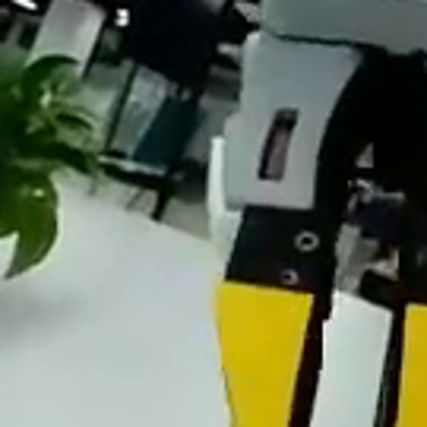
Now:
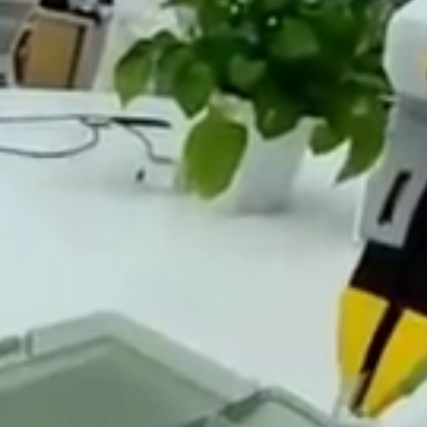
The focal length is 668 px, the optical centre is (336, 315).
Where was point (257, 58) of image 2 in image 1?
out of view
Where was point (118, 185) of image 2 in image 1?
out of view
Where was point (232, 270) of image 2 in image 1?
out of view
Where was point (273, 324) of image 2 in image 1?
out of view
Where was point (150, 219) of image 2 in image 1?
out of view
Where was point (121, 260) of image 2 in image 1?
out of view
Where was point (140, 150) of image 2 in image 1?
out of view
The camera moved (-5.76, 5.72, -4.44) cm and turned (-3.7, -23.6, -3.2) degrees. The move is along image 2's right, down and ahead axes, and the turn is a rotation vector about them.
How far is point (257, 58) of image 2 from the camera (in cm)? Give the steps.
Match in image 1: out of view, so can't triangulate
Estimated depth: about 67.2 cm
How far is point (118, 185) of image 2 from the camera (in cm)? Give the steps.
Match in image 1: out of view, so can't triangulate
Estimated depth: about 72.9 cm
